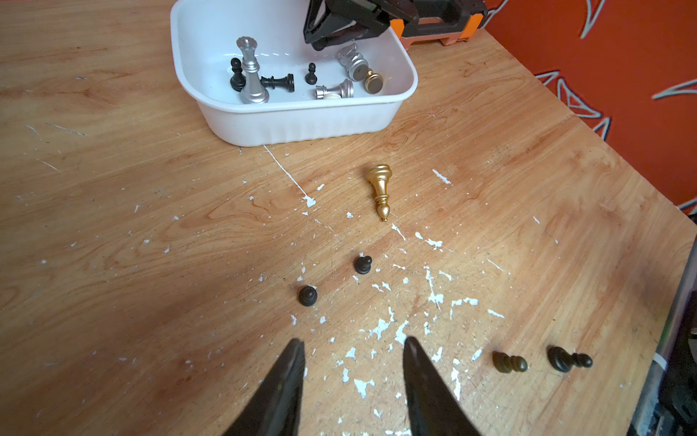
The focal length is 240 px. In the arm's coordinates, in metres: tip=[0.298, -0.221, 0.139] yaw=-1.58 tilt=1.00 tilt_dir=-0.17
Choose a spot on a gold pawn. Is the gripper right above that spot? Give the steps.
Gold pawn: at (381, 173)
Spot straight below the gripper: (317, 353)
Error right in the picture ≈ 0.056 m
Error up in the picture ≈ 0.160 m
Picture right, in the arm's axes = (cos(yaw), sin(yaw)) = (cos(-1.58), sin(-1.58)) = (-0.009, -1.000)
Picture up, in the arm's axes = (-sin(yaw), cos(yaw)) = (1.000, -0.009)
Move = error right * picture right + error up * picture up = 0.056 * (-0.009, -1.000) + 0.160 * (1.000, -0.009) = (0.159, -0.057) m
Target = tip + move = (0.298, -0.221) + (0.159, -0.057) = (0.457, -0.278) m
Length of the move = sqrt(0.159^2 + (-0.057)^2) = 0.169 m
Lined up (within 0.02 m)? 0.169 >= 0.02, so no
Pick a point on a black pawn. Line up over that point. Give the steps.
Black pawn: at (238, 80)
Spot straight below the gripper: (317, 353)
Error right in the picture ≈ -0.113 m
Error up in the picture ≈ 0.262 m
Picture right, in the arm's axes = (cos(yaw), sin(yaw)) = (cos(-1.58), sin(-1.58)) = (-0.009, -1.000)
Picture up, in the arm's axes = (-sin(yaw), cos(yaw)) = (1.000, -0.009)
Move = error right * picture right + error up * picture up = -0.113 * (-0.009, -1.000) + 0.262 * (1.000, -0.009) = (0.263, 0.111) m
Target = tip + move = (0.298, -0.221) + (0.263, 0.111) = (0.561, -0.110) m
Length of the move = sqrt(0.263^2 + 0.111^2) = 0.285 m
Already lined up (within 0.02 m)? 0.285 >= 0.02, so no
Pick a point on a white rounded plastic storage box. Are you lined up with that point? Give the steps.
White rounded plastic storage box: at (209, 23)
Spot straight below the gripper: (317, 353)
Error right in the picture ≈ -0.148 m
Error up in the picture ≈ 0.302 m
Picture right, in the arm's axes = (cos(yaw), sin(yaw)) = (cos(-1.58), sin(-1.58)) = (-0.009, -1.000)
Picture up, in the arm's axes = (-sin(yaw), cos(yaw)) = (1.000, -0.009)
Move = error right * picture right + error up * picture up = -0.148 * (-0.009, -1.000) + 0.302 * (1.000, -0.009) = (0.303, 0.145) m
Target = tip + move = (0.298, -0.221) + (0.303, 0.145) = (0.601, -0.076) m
Length of the move = sqrt(0.303^2 + 0.145^2) = 0.336 m
Lined up (within 0.02 m)? 0.336 >= 0.02, so no
